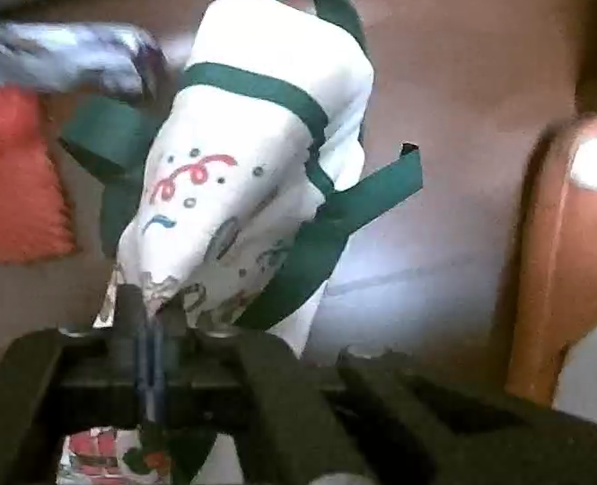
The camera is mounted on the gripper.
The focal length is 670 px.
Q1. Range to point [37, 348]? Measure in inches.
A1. 3.6

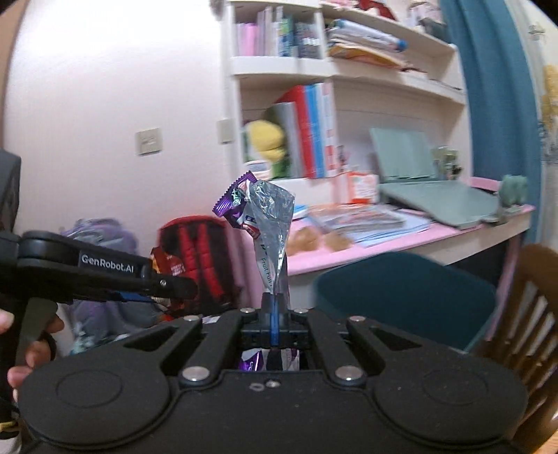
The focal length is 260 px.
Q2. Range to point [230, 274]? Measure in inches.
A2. 34.6

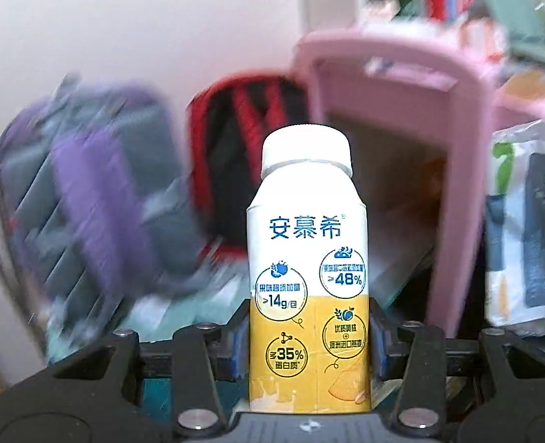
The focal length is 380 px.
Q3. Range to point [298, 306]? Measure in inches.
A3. 4.3

